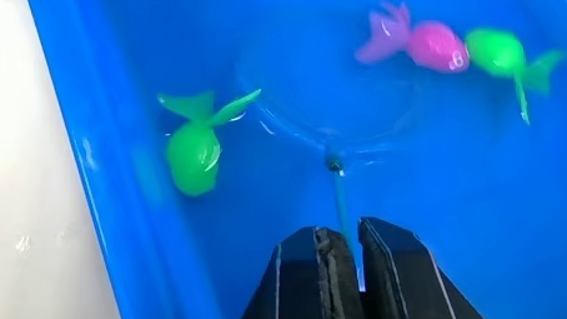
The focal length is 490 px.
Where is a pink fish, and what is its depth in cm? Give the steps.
Position in the image: (433, 46)
Endpoints: (371, 32), (462, 42)
Size in the image = √((462 − 371)² + (42 − 32)²) = 92 px
True size ≈ 3.3 cm
Depth = focal length × true size ÷ size in the image = 490 × 3.3 ÷ 92 = 17.6 cm
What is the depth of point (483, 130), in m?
0.17
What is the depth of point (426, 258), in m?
0.07
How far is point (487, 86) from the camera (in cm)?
18.0
